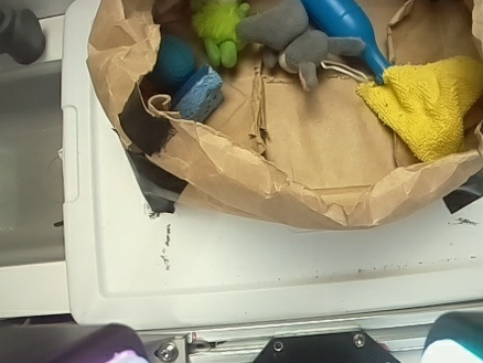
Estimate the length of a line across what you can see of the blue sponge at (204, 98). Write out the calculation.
Physical size ≈ 2.8 cm
Opposite edges: (186, 83), (215, 108)
Size in the image = √((215 − 186)² + (108 − 83)²) = 38 px
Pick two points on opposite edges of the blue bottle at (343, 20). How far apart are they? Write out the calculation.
Physical size ≈ 3.2 cm
Opposite edges: (328, 34), (360, 6)
Size in the image = √((360 − 328)² + (34 − 6)²) = 43 px
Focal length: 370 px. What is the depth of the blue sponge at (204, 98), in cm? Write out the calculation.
Distance = focal length × physical size ÷ size in the image = 370 × 2.8 ÷ 38 = 27.3 cm
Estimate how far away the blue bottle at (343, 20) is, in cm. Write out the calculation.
Distance = focal length × physical size ÷ size in the image = 370 × 3.2 ÷ 43 = 27.5 cm
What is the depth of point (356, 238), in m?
0.281
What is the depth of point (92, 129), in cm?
29.8
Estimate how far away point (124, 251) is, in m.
0.287
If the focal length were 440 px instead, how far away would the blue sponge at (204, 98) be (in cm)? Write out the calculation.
Distance = focal length × physical size ÷ size in the image = 440 × 2.8 ÷ 38 = 32.4 cm
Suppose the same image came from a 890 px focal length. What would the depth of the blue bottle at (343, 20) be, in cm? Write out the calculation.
Distance = focal length × physical size ÷ size in the image = 890 × 3.2 ÷ 43 = 66.2 cm
